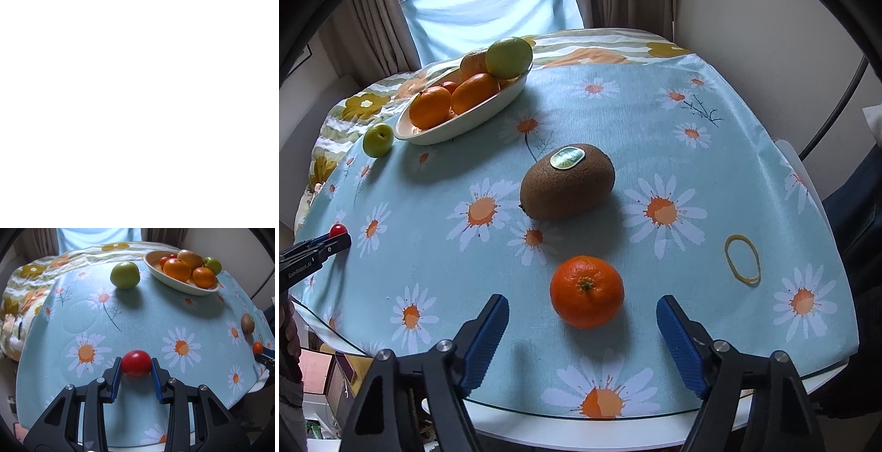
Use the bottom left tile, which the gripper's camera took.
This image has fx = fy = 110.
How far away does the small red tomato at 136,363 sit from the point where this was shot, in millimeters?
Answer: 102 millimeters.
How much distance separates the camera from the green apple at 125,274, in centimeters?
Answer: 15.4 centimeters.
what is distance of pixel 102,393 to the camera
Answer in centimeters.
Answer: 6.9 centimeters.
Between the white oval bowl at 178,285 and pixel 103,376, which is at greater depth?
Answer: The white oval bowl at 178,285.
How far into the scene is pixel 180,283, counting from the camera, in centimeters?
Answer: 15.8 centimeters.
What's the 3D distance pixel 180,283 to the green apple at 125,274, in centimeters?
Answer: 9.4 centimeters.
